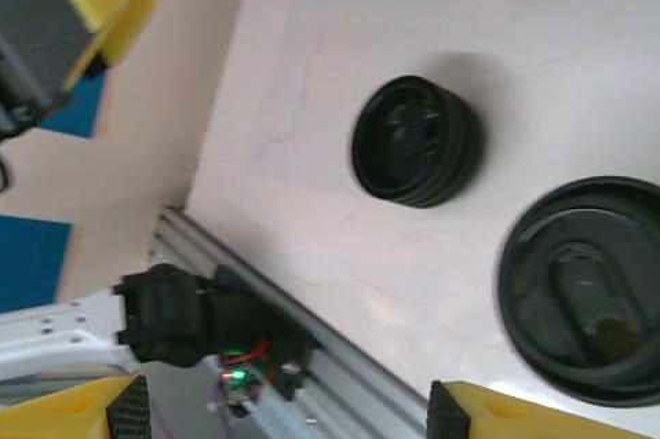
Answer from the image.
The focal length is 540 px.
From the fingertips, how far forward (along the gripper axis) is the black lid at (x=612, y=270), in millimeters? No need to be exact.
100

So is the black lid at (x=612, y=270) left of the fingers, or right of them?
right

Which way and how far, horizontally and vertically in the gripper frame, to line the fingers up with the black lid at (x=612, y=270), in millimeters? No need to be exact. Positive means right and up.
120, -37

